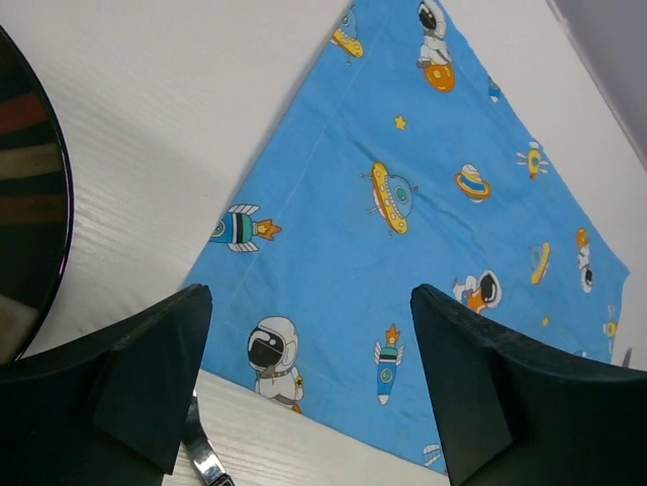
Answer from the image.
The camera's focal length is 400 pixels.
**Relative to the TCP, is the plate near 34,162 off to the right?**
No.

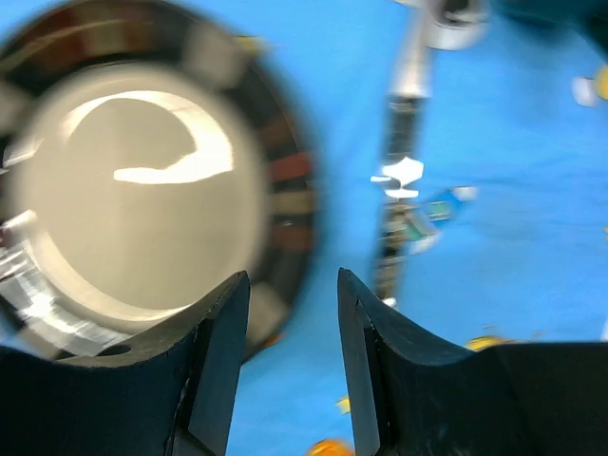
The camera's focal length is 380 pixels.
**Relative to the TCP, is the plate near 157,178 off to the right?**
No.

